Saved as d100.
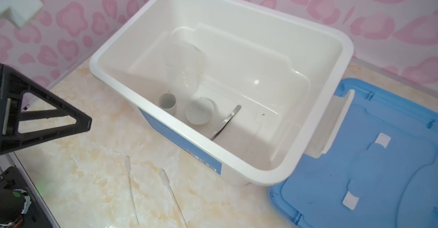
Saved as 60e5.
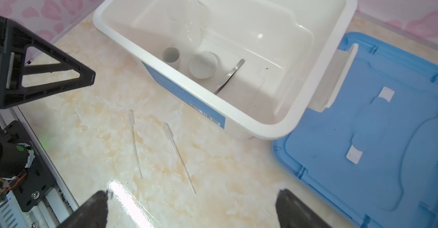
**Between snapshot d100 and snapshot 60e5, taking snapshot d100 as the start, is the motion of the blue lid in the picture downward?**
no

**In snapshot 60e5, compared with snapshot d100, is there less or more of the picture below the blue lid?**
more

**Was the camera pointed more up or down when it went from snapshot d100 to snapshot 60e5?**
down

